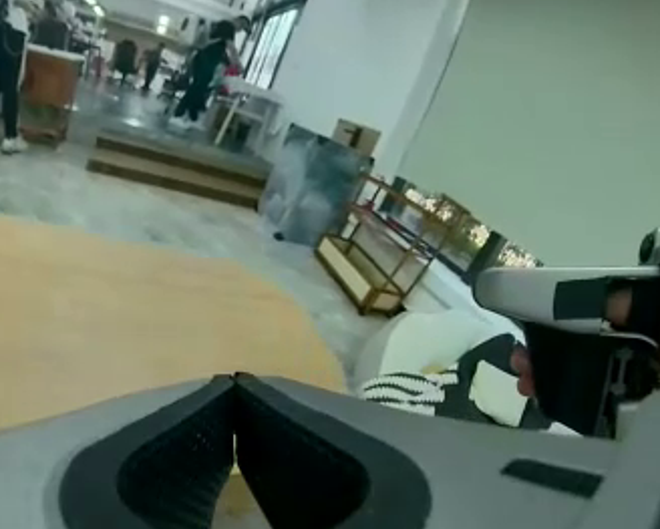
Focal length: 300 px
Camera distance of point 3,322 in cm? 25
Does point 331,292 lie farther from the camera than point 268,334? yes
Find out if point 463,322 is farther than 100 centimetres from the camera yes
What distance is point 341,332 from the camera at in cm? 156
